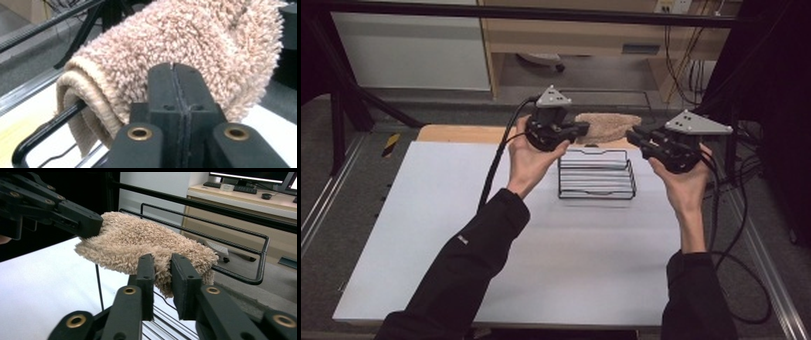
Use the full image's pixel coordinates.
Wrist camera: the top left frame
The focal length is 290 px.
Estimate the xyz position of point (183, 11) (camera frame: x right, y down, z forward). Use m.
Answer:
(0.016, -0.034, 0.135)

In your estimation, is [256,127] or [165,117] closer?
[165,117]

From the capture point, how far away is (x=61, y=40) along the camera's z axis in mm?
1567

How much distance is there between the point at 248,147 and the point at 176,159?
2.1 centimetres

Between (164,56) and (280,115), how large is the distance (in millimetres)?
1334

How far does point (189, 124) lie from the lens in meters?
0.08

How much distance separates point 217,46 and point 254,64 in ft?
0.07

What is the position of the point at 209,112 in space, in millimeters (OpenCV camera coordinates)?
(16, 7, 77)

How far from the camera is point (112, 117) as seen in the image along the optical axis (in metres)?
0.12

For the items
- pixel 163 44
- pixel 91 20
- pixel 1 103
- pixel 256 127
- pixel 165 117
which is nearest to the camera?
pixel 165 117

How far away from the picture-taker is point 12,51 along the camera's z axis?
147.5cm

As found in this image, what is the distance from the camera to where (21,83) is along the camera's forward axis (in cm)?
131.1

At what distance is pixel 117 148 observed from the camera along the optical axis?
0.207ft

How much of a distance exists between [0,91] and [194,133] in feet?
4.47

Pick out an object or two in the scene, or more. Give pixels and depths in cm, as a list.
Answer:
- beige fluffy towel (192, 36): 13.2 cm

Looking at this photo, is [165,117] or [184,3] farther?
[184,3]

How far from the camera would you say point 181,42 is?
13.0cm

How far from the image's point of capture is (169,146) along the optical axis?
3.07 inches
